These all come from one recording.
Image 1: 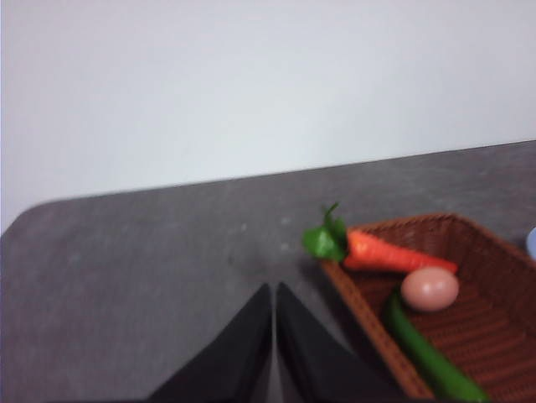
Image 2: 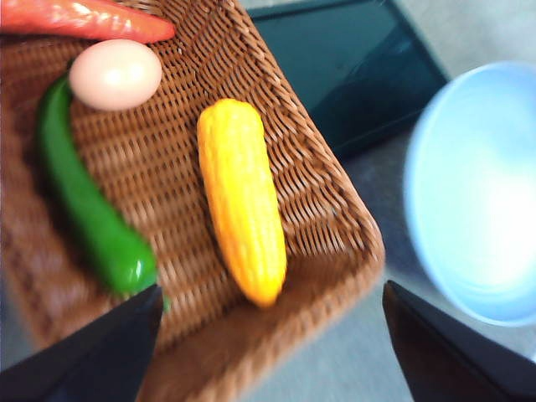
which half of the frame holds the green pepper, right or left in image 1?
right
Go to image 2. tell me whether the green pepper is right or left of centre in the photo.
left
